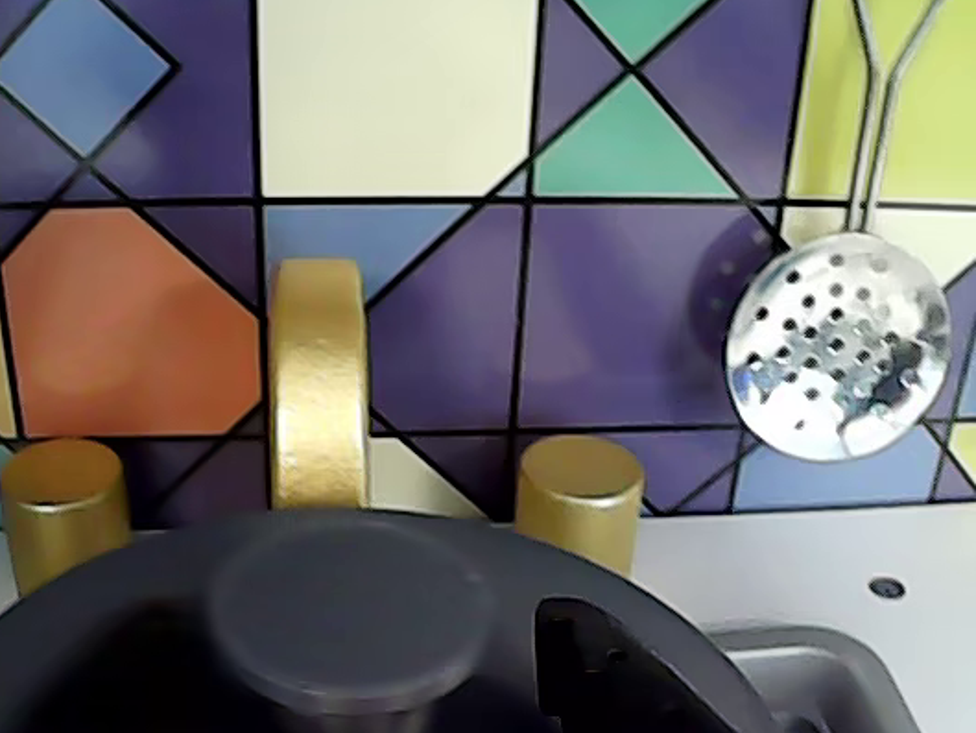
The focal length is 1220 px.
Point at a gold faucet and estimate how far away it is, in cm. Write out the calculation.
Pixel: (320, 384)
Endpoints: (270, 383), (368, 383)
Size in the image = 368 - 270 = 98 px
Physical size ~ 1.6 cm
Depth = focal length * physical size / size in the image = 1220 * 1.6 / 98 = 19.9 cm
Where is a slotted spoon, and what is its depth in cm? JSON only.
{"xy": [836, 349], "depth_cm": 25.5}
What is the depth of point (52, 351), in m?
0.266
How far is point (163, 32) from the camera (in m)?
0.233
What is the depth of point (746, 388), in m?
0.257
